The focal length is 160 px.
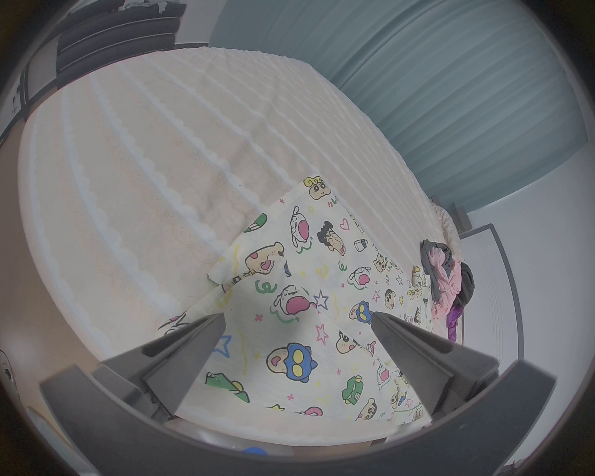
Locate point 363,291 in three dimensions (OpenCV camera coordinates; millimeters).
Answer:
(116, 91, 257)

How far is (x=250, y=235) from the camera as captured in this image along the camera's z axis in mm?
183

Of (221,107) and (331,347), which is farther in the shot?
(221,107)

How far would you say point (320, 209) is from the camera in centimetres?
26.7

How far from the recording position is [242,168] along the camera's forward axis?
0.211 m

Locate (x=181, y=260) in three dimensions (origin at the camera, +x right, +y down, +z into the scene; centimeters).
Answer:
(-11.1, 2.2, 13.5)

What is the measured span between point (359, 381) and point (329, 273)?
0.566ft

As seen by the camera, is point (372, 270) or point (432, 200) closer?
point (372, 270)

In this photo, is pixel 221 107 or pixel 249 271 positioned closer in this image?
pixel 249 271

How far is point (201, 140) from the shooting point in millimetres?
189

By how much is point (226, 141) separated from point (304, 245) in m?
0.197

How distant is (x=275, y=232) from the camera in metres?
0.202

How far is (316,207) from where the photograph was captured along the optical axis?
0.863 feet

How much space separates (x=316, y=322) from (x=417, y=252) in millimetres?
506

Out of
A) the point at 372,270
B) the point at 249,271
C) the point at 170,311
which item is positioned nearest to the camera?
the point at 170,311

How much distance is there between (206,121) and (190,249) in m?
0.211

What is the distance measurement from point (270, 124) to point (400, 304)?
47.6 cm

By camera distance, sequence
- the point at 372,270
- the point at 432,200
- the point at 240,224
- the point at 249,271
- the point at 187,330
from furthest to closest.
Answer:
the point at 432,200
the point at 372,270
the point at 240,224
the point at 249,271
the point at 187,330

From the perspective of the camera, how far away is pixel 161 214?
136 mm

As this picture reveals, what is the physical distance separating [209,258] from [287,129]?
304 millimetres

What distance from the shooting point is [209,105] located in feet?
0.709

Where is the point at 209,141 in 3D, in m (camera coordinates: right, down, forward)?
(-0.126, -0.141, 0.196)

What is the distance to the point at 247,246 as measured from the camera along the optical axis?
0.571 feet
